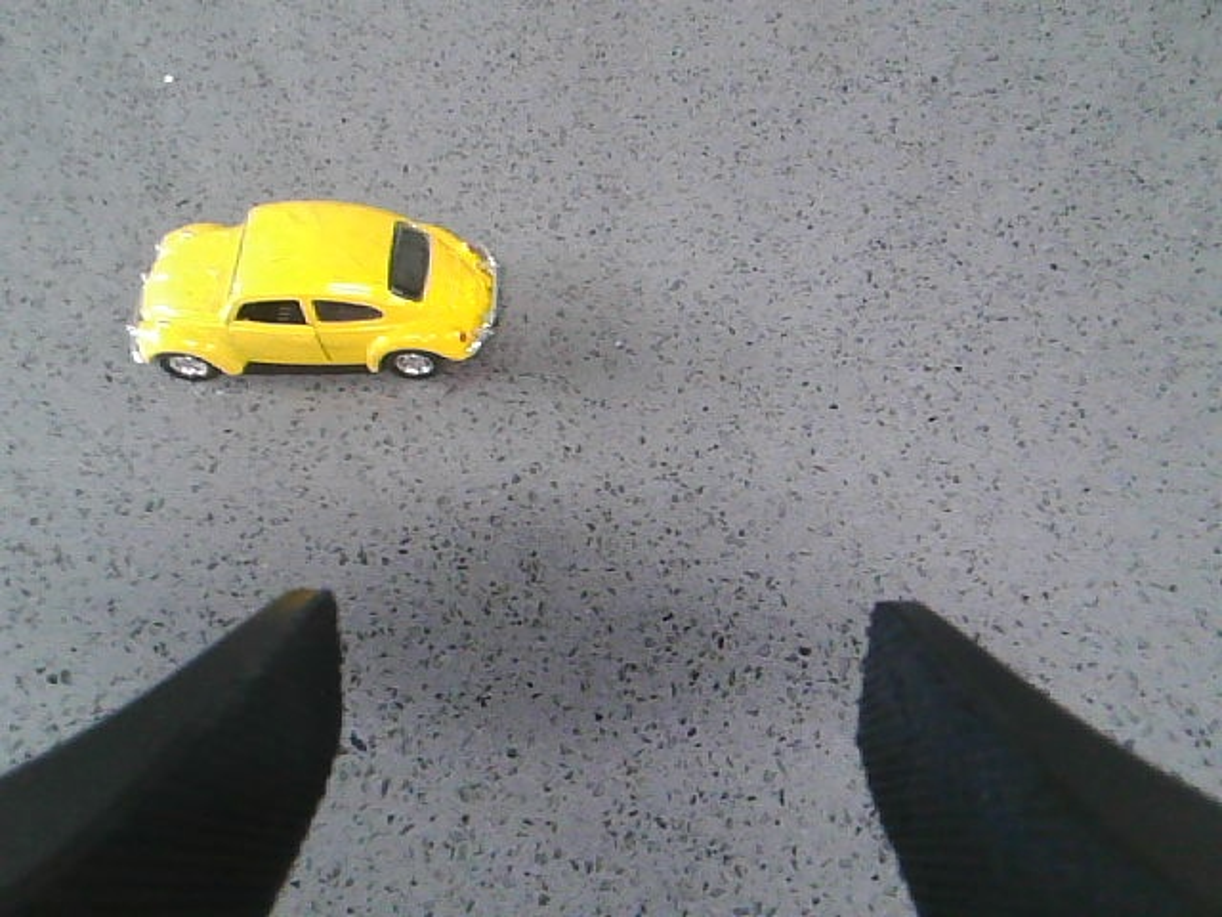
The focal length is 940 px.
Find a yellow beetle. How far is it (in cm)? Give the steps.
Location: (319, 281)
Edge pixels: (143, 291), (497, 288)
Apparent size = sqrt((497 - 143)^2 + (291 - 288)^2) = 354 px
Real size: about 10.5 cm
Distance = focal length * real size / apparent size = 940 * 10.5 / 354 = 27.9 cm
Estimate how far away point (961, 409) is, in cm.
28.1
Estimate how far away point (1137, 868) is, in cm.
6.4
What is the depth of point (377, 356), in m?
0.279
